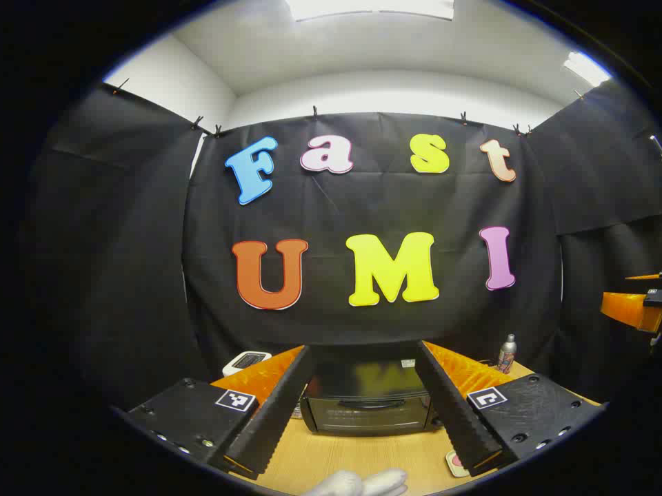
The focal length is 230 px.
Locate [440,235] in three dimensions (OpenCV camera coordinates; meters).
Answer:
(0.411, -0.054, 0.754)

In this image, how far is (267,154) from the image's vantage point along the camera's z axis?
86.7cm

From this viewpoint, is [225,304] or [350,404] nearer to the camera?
[350,404]

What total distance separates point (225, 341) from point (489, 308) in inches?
41.44

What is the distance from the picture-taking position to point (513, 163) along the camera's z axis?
0.73m

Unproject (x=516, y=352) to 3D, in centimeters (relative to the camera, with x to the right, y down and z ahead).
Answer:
(77.3, 51.9, 58.6)

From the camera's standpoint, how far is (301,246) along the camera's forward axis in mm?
796

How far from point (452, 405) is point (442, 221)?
82.2 centimetres

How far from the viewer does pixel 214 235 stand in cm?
80.0

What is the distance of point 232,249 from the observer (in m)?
0.80

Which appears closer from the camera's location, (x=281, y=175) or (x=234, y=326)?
(x=234, y=326)

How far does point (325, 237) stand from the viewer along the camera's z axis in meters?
0.80

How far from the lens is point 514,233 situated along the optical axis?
0.69m

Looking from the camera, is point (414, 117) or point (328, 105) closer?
point (414, 117)

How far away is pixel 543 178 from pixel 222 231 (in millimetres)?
1519

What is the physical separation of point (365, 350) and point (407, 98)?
1374 millimetres

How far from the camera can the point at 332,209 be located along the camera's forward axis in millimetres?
816
